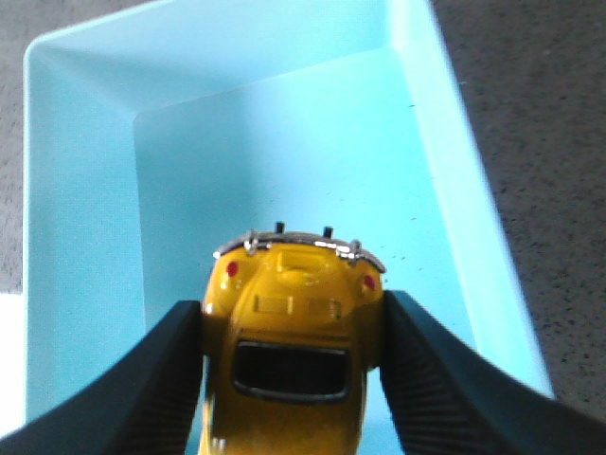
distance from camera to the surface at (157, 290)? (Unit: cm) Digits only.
34.4
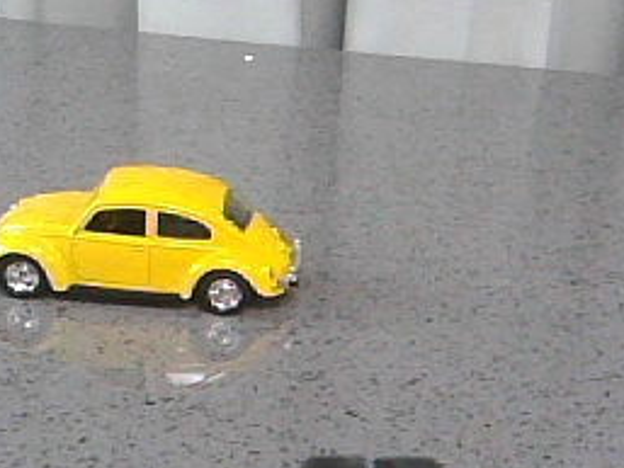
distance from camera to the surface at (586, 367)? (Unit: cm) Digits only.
39.4
